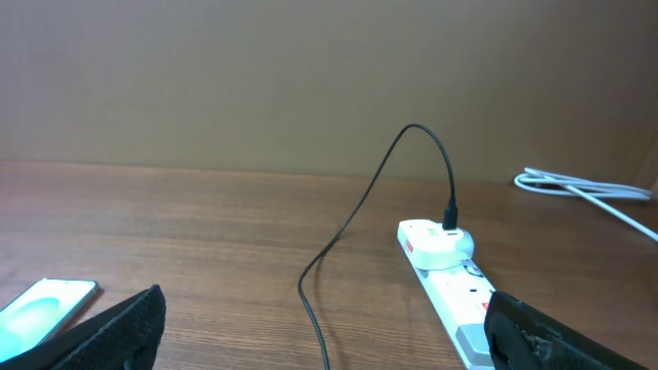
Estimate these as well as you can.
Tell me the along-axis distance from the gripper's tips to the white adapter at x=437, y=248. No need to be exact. roughly 9 inches
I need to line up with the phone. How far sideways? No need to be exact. left 11 inches
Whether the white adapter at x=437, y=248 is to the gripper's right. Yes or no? yes
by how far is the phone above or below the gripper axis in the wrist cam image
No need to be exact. down 7 inches
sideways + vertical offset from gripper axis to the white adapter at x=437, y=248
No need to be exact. right 5 inches; down 5 inches
